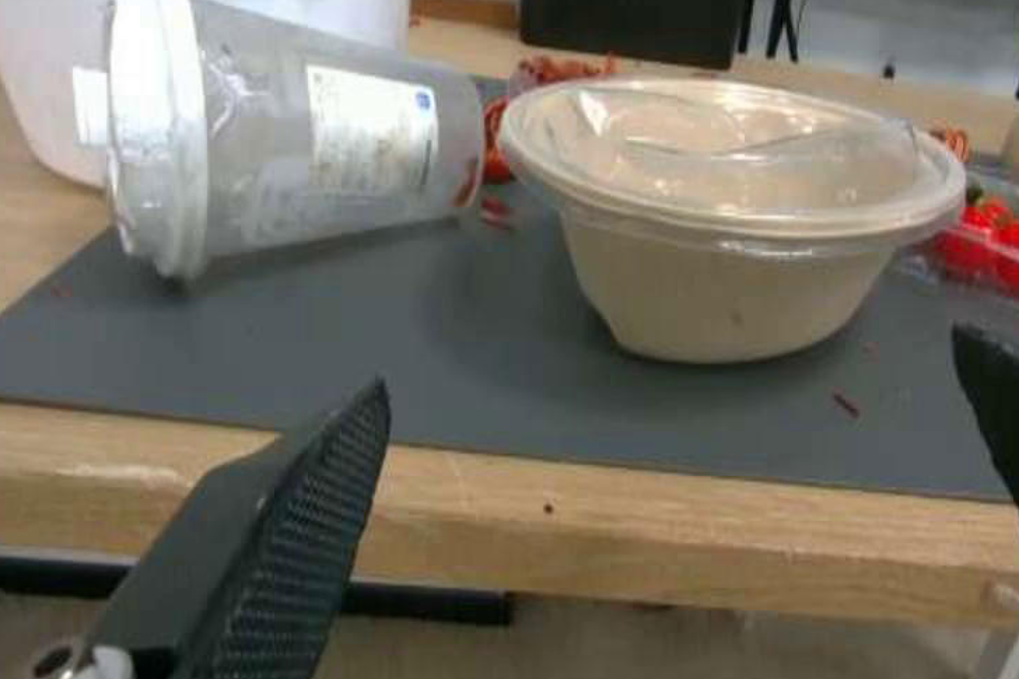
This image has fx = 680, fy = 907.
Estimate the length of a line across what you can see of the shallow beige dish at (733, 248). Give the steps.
True size ~ 13.4 cm
Edge pixels: (733, 83), (733, 360)
Size in the image = 360 - 83 = 277 px
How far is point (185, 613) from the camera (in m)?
0.070
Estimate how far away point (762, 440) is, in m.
0.257
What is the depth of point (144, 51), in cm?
24.0
